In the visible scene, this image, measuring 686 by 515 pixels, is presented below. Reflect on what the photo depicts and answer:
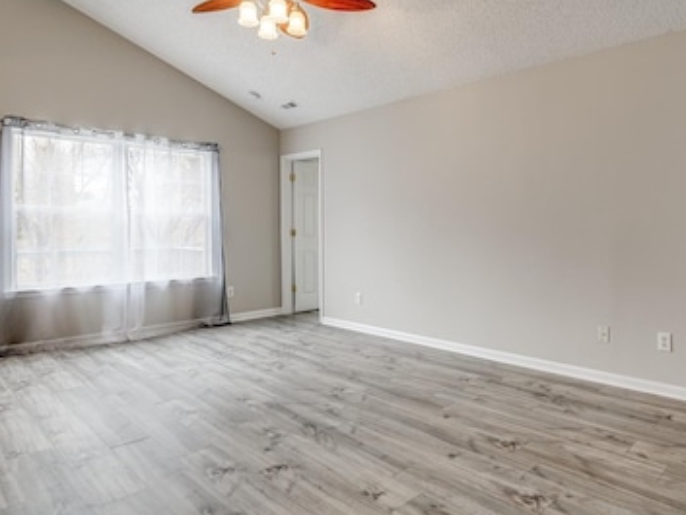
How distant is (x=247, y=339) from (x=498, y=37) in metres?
3.81

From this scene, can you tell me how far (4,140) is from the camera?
15.4ft

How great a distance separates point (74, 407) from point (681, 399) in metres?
3.97

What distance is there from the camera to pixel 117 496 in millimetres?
2270

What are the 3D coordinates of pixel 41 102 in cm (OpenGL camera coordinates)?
(-275, 151, -487)

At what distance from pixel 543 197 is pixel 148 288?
4290mm

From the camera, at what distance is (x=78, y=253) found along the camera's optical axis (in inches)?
202

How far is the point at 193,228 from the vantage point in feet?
19.0

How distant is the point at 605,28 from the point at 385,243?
2.86 meters

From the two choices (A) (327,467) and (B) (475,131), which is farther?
(B) (475,131)

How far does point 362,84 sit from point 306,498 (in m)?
3.70

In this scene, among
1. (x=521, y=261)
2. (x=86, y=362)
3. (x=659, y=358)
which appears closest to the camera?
(x=659, y=358)

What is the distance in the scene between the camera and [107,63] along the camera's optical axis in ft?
16.9

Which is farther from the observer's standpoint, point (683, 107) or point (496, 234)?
point (496, 234)

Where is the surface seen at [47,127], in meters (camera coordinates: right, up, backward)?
(-2.69, 1.26, -4.86)

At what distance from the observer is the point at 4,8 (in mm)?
4667

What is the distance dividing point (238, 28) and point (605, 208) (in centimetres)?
354

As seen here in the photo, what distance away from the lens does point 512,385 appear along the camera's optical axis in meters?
3.27

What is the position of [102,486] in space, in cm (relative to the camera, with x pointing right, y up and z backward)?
(-103, -101, -237)

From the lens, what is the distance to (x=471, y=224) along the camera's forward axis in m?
4.04

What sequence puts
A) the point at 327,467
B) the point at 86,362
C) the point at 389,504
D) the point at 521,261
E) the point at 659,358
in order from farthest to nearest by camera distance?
the point at 86,362, the point at 521,261, the point at 659,358, the point at 327,467, the point at 389,504

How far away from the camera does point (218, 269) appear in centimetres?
591

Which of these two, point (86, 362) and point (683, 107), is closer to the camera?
point (683, 107)
